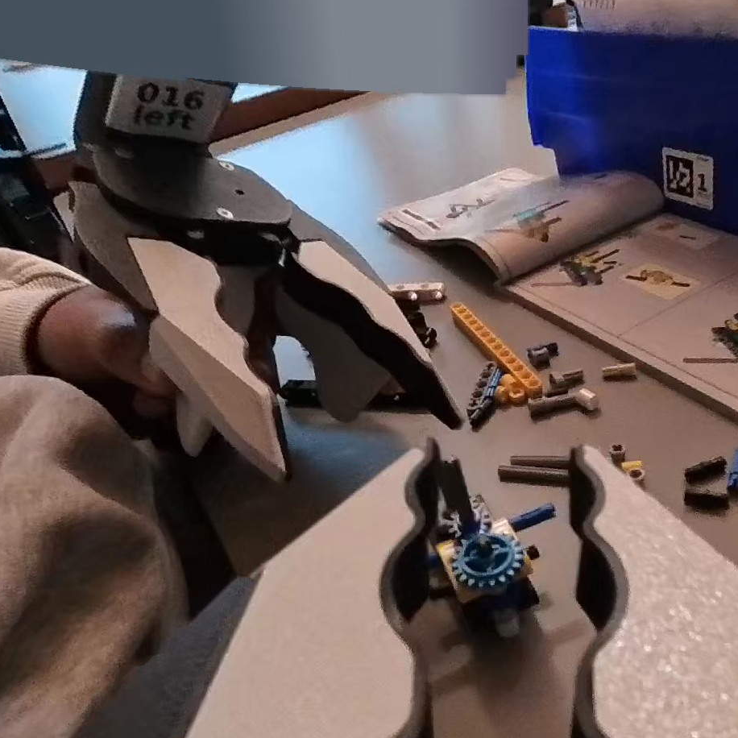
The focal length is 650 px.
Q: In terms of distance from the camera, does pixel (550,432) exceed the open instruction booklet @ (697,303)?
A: No.
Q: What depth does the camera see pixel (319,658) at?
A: 7.8 centimetres.
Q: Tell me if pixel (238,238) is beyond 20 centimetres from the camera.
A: Yes.
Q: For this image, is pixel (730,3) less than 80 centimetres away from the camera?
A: Yes.
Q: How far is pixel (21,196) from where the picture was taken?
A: 104.0 centimetres.
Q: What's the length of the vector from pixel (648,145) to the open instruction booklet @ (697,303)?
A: 13.7 centimetres.
